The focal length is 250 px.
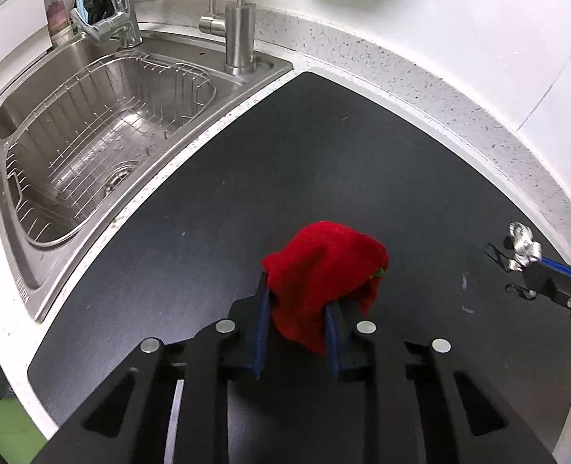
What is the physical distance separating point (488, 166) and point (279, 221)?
0.30 meters

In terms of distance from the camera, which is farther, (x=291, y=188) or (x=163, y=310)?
(x=291, y=188)

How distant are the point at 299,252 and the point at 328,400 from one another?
100mm

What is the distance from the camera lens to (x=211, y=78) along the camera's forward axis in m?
0.26

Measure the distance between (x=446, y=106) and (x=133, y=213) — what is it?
1.197ft

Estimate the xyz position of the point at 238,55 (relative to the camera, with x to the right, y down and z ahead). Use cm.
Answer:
(-5.8, -21.1, 24.1)

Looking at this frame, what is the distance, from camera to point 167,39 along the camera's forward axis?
0.31m

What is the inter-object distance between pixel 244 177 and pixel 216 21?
208 millimetres

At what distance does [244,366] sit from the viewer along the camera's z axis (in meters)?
0.07

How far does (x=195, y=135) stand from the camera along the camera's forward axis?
0.20 meters

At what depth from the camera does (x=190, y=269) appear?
15.4cm

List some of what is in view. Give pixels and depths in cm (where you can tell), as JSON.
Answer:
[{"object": "strap", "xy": [522, 246]}, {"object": "wire basket", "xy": [103, 139]}, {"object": "steel sink", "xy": [42, 90]}, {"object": "black mat", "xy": [293, 159], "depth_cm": 20.3}, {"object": "crumpled red cloth", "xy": [326, 276], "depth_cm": 10.0}]

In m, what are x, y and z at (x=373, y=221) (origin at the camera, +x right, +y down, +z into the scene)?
(0.068, -0.008, 0.186)

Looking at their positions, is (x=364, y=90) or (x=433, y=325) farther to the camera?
(x=364, y=90)

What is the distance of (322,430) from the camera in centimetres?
11.7

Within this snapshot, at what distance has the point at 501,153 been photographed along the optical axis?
0.761 ft

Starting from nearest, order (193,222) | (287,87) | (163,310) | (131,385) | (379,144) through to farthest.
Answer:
1. (131,385)
2. (163,310)
3. (193,222)
4. (379,144)
5. (287,87)

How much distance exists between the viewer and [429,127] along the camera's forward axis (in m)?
0.26
